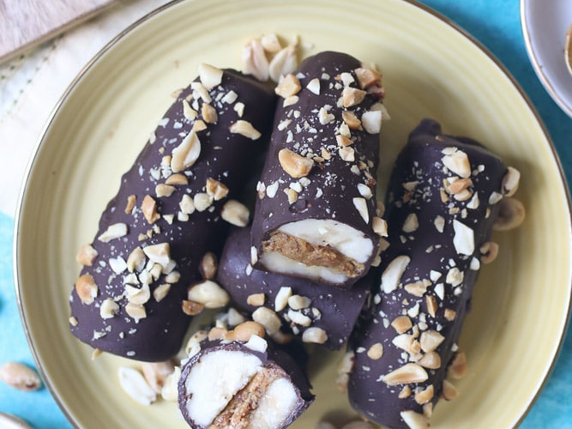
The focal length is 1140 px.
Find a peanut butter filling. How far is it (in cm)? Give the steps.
Location: (311, 254)
Opposite edges: (267, 239), (363, 269)
Size in the image = sqrt((363 - 267)**2 + (269 - 239)**2) = 101 px
Actual size ~ 3.0 cm
Depth = focal length * actual size / size in the image = 1140 * 3.0 / 101 = 33.9 cm
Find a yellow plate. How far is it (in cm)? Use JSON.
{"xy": [414, 91], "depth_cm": 37.9}
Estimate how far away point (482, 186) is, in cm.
35.1
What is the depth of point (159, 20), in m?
0.373
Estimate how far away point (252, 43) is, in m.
0.375
